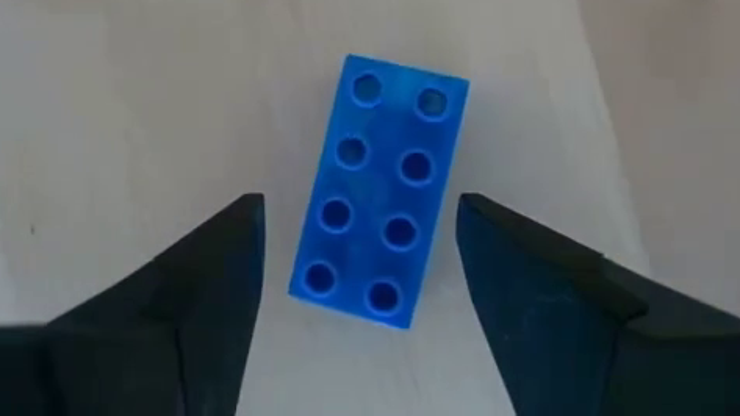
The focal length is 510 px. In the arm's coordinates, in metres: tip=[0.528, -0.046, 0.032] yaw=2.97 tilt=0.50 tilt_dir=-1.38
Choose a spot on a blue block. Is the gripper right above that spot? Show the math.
Blue block: pixel (371, 221)
Where the gripper would land: (378, 216)
Error right in the picture ≈ -0.002 m
Error up in the picture ≈ -0.001 m
Picture right, in the arm's axes = (cos(yaw), sin(yaw)) = (cos(2.97), sin(2.97)) = (-0.985, 0.171)
Picture up, in the arm's axes = (-sin(yaw), cos(yaw)) = (-0.171, -0.985)
Move = error right × picture right + error up × picture up = -0.002 × (-0.985, 0.171) + (-0.001) × (-0.171, -0.985) = (0.002, 0.001) m
Target = tip + move = (0.528, -0.046) + (0.002, 0.001) = (0.530, -0.045) m
Length of the move = √(0.002² + 0.001²) = 0.002 m
Lined up (within 0.02 m)? 0.002 < 0.02, so yes
